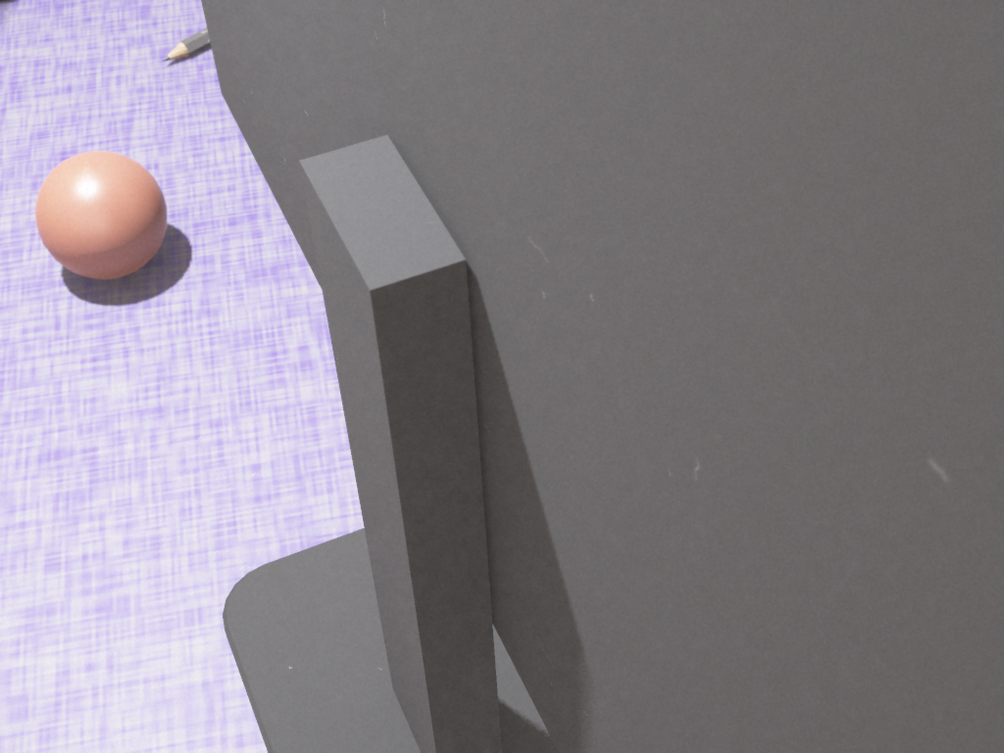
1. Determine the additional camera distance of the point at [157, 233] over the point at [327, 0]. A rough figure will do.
By about 333 mm.
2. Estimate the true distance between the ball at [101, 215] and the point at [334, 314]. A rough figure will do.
352 mm
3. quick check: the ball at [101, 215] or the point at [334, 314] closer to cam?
The point at [334, 314] is the nearer one.
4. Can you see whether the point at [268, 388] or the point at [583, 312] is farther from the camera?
The point at [268, 388] is more distant.
